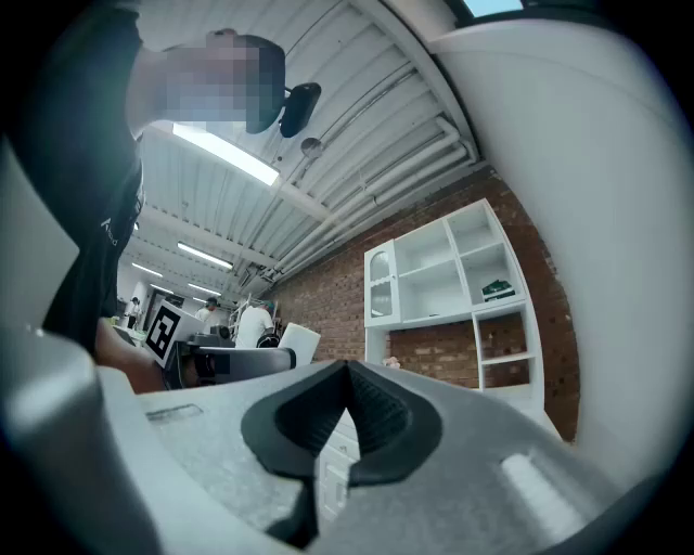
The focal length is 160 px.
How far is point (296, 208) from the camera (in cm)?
233.4
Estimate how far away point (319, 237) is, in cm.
243.3
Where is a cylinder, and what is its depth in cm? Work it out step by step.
Position in the image: (300, 346)
Opposite edges: (280, 338), (315, 352)
Apparent size = sqrt((315 - 280)^2 + (352 - 338)^2) = 38 px
Real size ≈ 4.0 cm
Depth = focal length * real size / apparent size = 160 * 4.0 / 38 = 16.8 cm
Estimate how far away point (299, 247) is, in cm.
247.6
